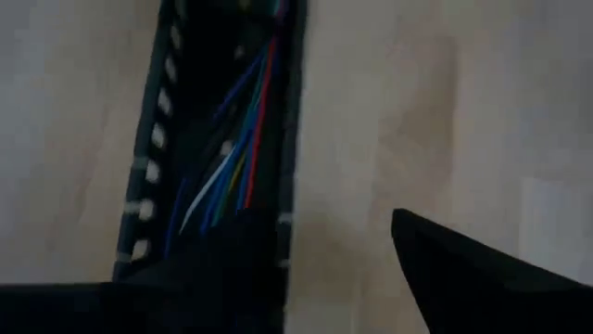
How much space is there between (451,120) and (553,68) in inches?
3.28

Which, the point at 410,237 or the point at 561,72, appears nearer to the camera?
the point at 410,237

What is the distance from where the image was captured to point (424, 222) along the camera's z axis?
0.303 feet

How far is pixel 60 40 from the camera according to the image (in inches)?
5.24

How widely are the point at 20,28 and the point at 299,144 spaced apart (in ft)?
0.438

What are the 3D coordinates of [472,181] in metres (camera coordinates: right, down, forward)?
(0.092, 0.006, 0.158)

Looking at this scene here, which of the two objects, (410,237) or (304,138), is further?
(304,138)

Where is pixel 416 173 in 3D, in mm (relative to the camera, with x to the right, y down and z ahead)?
(60, 2, 154)

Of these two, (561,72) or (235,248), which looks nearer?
(235,248)

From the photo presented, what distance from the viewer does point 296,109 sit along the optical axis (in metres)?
0.146

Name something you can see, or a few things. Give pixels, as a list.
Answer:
- duct [153, 139]

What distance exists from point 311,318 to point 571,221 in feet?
0.504

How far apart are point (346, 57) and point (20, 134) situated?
153 mm

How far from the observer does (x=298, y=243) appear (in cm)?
13.7

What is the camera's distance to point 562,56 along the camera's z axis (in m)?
0.185

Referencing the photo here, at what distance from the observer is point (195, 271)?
6.2cm

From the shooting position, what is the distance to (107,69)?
5.29 inches

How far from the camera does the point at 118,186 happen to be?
0.419 ft
